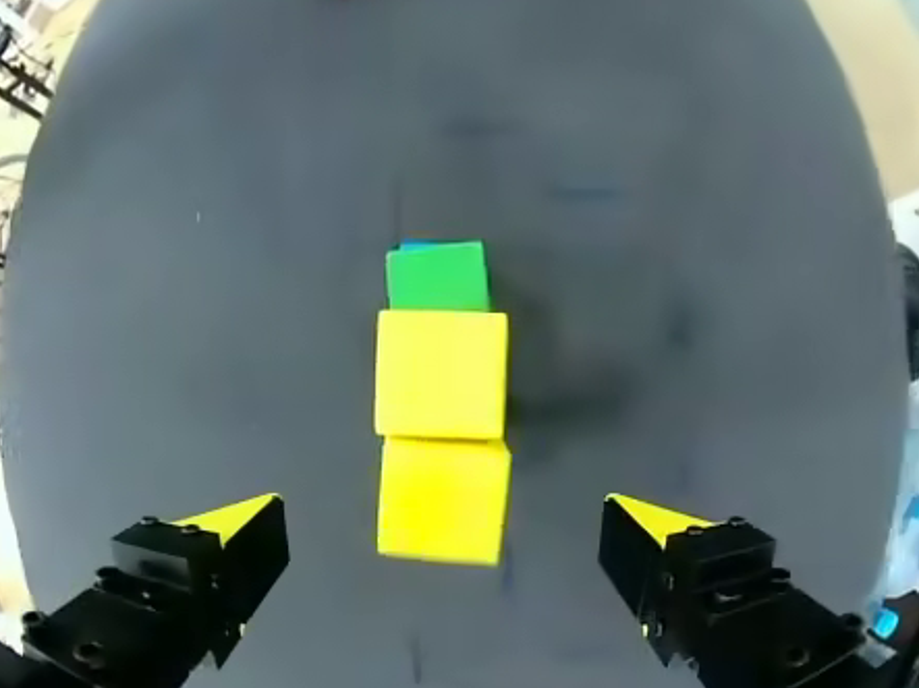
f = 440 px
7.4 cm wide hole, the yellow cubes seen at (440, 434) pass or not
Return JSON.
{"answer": true}
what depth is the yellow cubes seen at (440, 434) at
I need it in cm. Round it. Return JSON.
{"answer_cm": 10}
